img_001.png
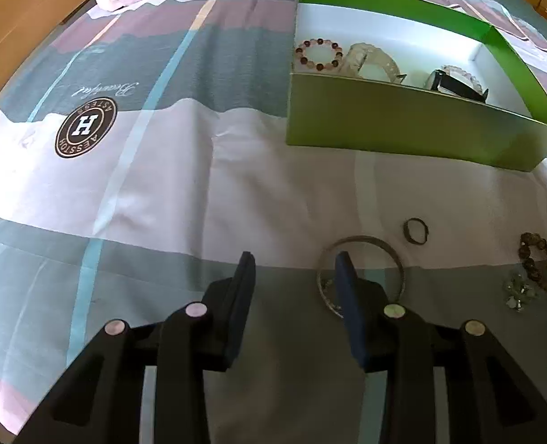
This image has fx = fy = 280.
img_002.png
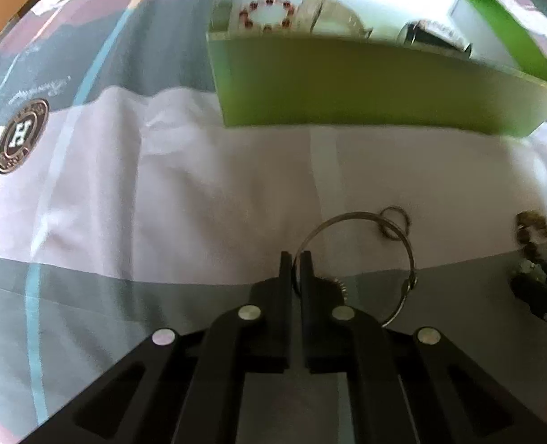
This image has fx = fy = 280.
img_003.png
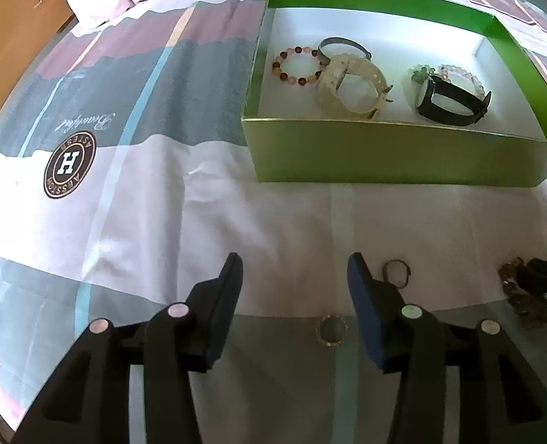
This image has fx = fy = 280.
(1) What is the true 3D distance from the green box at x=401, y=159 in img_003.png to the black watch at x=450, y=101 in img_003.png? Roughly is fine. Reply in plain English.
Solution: Going straight from the green box at x=401, y=159 in img_003.png to the black watch at x=450, y=101 in img_003.png covers 14 centimetres.
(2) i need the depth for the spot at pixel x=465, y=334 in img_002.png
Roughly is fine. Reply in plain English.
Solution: The camera is separated from the spot at pixel x=465, y=334 in img_002.png by 13 centimetres.
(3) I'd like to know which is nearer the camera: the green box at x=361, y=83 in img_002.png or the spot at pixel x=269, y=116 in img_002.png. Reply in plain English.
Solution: When the green box at x=361, y=83 in img_002.png and the spot at pixel x=269, y=116 in img_002.png are compared by distance to the camera, the closer is the green box at x=361, y=83 in img_002.png.
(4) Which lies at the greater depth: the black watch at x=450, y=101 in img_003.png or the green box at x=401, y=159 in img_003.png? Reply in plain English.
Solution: Between the black watch at x=450, y=101 in img_003.png and the green box at x=401, y=159 in img_003.png, the greater distance from the camera belongs to the black watch.
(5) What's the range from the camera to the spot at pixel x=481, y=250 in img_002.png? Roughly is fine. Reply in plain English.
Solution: Along the camera's viewing axis, the spot at pixel x=481, y=250 in img_002.png is 14 centimetres out.
